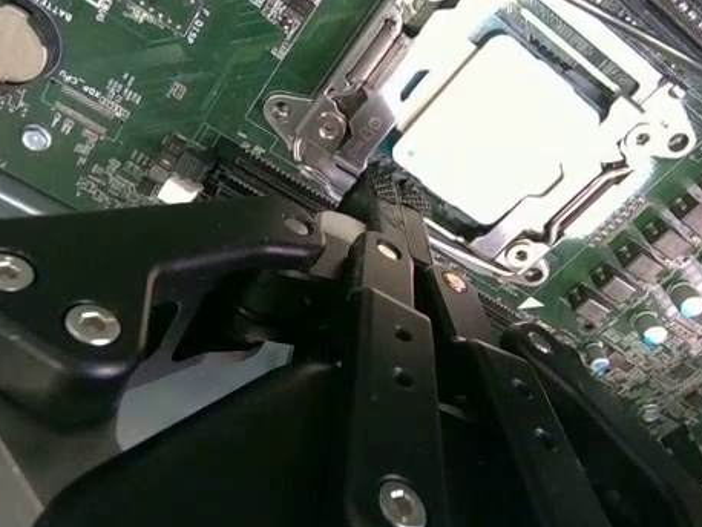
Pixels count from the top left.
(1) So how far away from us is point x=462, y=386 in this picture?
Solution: 9.9 centimeters
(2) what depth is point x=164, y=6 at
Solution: 14.7 centimeters
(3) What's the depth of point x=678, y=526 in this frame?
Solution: 8.5 centimeters
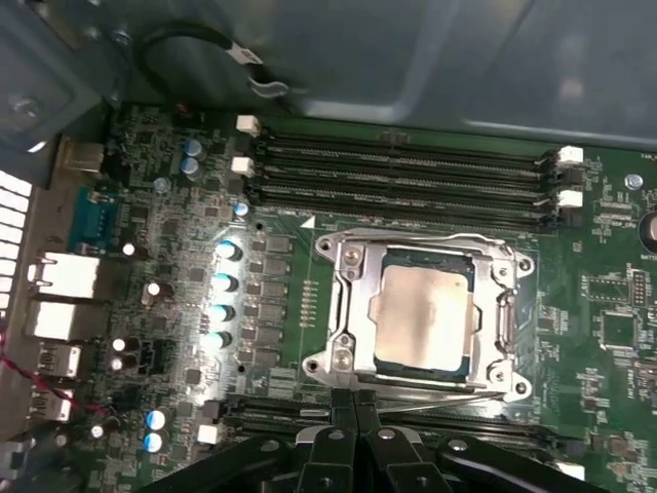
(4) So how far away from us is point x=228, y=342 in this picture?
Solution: 18.5 centimeters
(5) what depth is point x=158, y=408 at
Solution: 18.0 centimeters
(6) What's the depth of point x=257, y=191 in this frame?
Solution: 18.4 centimeters
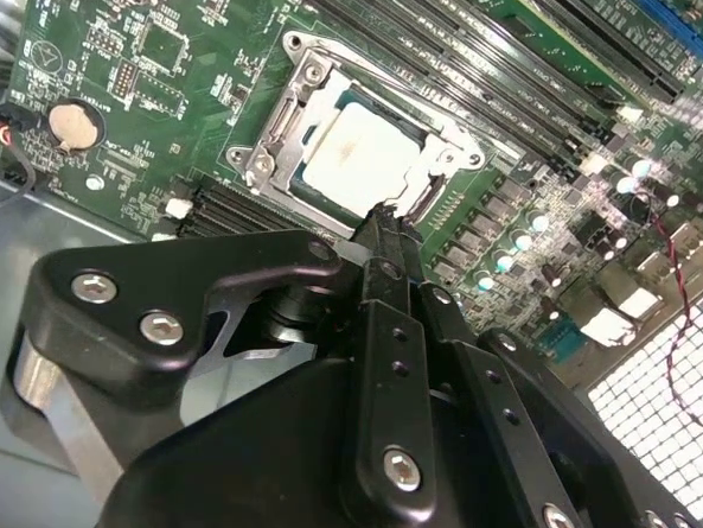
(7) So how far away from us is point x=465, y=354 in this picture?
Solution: 9.7 centimeters
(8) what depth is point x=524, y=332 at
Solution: 27.1 centimeters
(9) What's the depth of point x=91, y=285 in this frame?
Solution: 7.0 centimeters
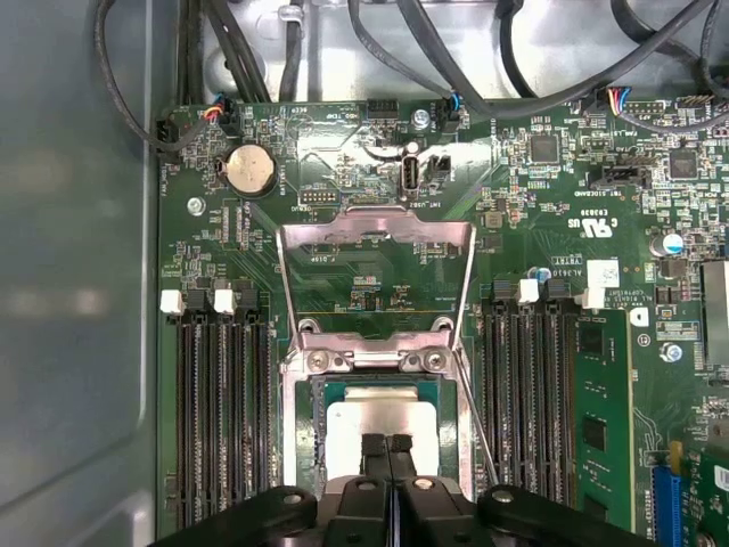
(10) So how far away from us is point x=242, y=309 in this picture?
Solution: 17.8 centimeters
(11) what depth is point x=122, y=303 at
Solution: 16.6 centimeters
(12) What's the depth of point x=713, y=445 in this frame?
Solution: 15.7 centimeters
